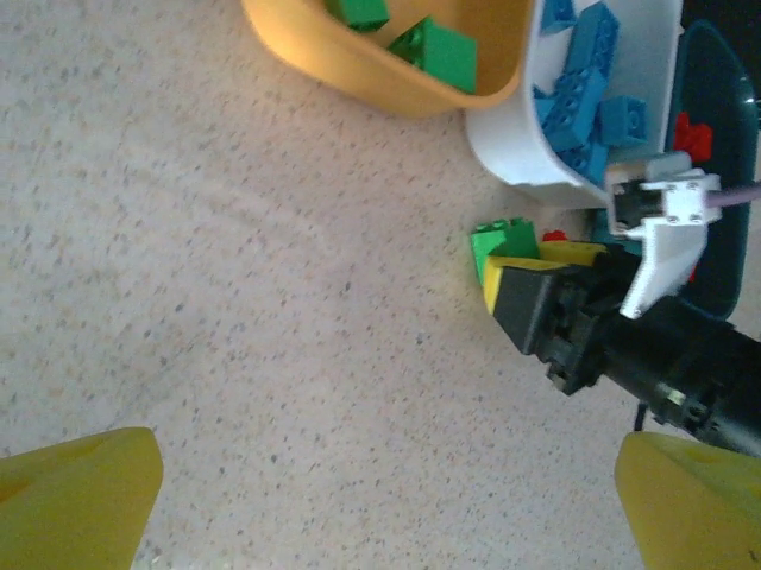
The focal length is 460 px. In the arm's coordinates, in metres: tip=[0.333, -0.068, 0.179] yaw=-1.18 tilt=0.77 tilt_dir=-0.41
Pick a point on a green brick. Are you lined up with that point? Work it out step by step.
Green brick: pixel (434, 48)
Spot straight below the gripper: (197, 361)
Offset right in the image: about 0.107 m
Offset up in the image: about 0.168 m
Image right, in the arm's axes = (cos(yaw), sin(yaw)) = (cos(-1.18), sin(-1.18)) = (0.381, -0.925)
Image up, in the arm's axes = (-sin(yaw), cos(yaw)) = (0.925, 0.381)
Move = offset right * image right + offset up * image up = 0.107 * (0.381, -0.925) + 0.168 * (0.925, 0.381) = (0.196, -0.035) m
Target = tip + move = (0.333, -0.068) + (0.196, -0.035) = (0.529, -0.103) m
Distance to move = sqrt(0.196^2 + (-0.035)^2) = 0.199 m
Lined up (within 0.02 m)? 0.199 >= 0.02, so no
